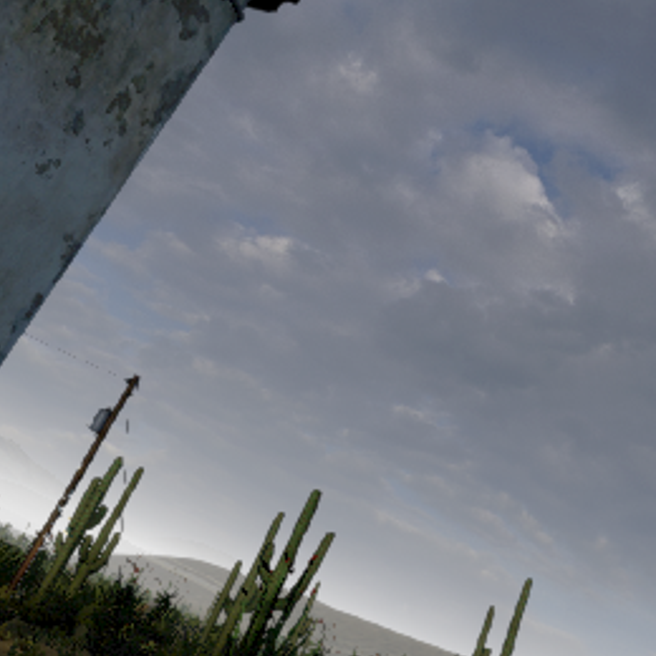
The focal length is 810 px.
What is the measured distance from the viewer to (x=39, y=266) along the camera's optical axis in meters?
2.08

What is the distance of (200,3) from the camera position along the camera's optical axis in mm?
2259

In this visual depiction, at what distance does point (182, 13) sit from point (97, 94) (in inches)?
14.3

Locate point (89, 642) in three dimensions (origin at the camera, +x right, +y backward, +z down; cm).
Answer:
(-722, -2904, 997)

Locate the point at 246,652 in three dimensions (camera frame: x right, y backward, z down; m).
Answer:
(-2.33, -29.18, 10.75)

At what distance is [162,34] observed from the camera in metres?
2.17

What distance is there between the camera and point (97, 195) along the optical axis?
2.17 metres

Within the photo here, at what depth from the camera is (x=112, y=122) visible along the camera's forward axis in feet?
6.96

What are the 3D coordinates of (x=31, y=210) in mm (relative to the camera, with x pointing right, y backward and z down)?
(-643, -1992, -281)

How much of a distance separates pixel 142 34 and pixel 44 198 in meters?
0.48

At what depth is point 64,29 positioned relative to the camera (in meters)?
1.88

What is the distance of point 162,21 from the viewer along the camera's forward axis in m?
2.15

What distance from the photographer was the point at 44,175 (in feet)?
6.52

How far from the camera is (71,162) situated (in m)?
2.05
